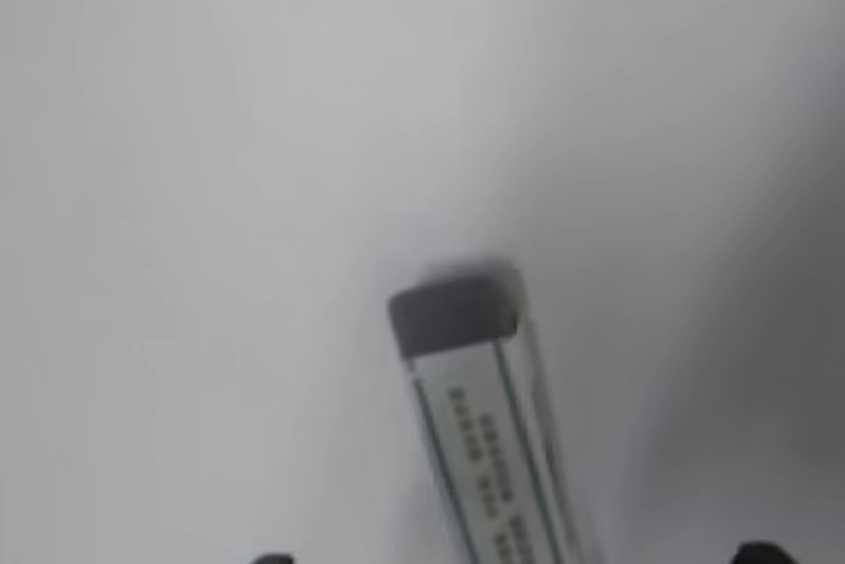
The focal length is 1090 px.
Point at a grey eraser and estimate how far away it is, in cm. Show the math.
Position in the image: (491, 471)
Opposite edges: (437, 481), (557, 448)
Size in pixels = sqrt((557 - 437)^2 + (481 - 448)^2) = 124 px
True size: about 1.7 cm
Distance from the camera = focal length * true size / size in pixels = 1090 * 1.7 / 124 = 14.9 cm
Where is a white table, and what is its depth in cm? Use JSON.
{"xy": [83, 205], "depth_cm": 14.6}
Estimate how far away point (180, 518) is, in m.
0.164
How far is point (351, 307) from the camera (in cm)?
14.9
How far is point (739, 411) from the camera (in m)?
0.151
